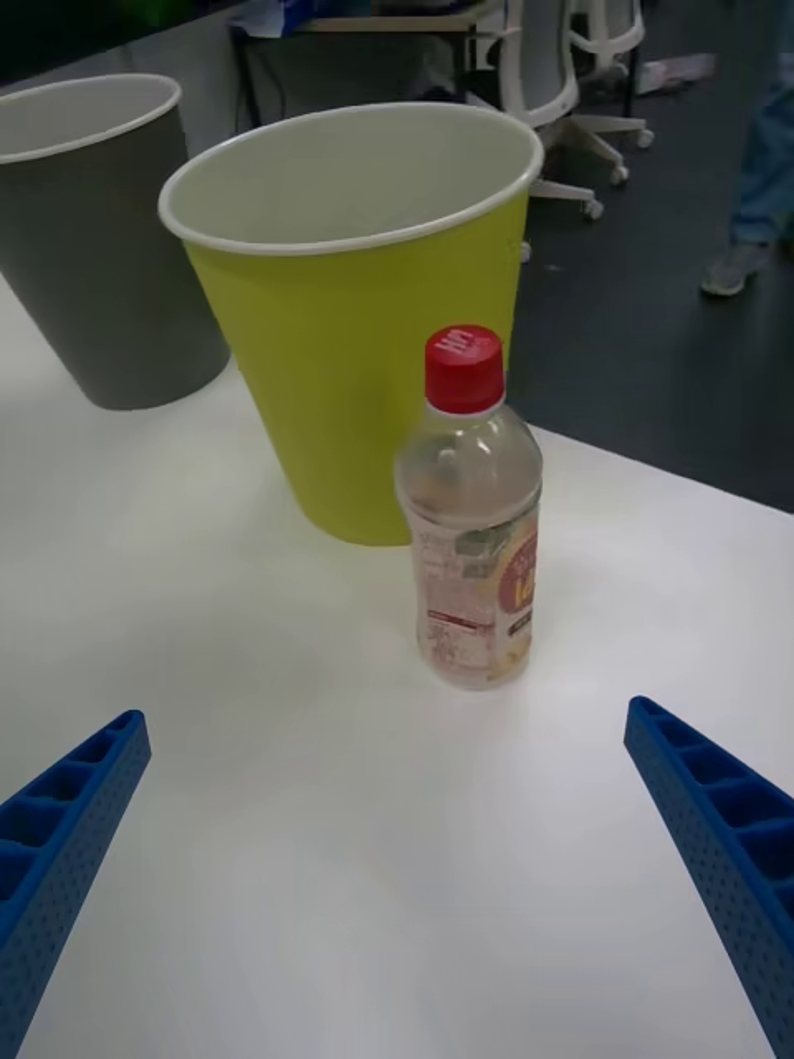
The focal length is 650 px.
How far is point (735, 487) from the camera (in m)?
1.474
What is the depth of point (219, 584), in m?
0.462
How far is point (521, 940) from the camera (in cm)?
29.6
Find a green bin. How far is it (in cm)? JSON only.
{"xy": [356, 298], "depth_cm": 30.6}
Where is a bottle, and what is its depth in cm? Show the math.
Pixel: (472, 520)
Edge pixels: (401, 507), (538, 507)
Apparent size = 538 − 401 = 137 px
Real size ≈ 6.1 cm
Distance = focal length × real size ÷ apparent size = 650 × 6.1 ÷ 137 = 28.9 cm
